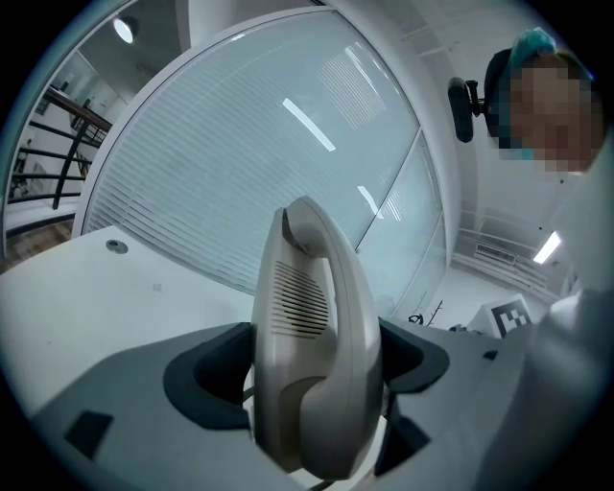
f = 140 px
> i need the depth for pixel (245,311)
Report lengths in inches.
Somewhere near 15.7 inches.
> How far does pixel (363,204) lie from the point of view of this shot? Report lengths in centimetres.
It's roughly 67.3 centimetres from the lens.
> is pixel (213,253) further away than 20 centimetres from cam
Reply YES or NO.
YES
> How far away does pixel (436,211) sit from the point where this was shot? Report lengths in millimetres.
Close to 1245 millimetres.
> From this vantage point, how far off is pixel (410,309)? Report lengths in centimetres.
I'd estimate 161.9 centimetres.
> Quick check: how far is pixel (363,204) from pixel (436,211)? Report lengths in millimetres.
Estimated: 1271 millimetres.
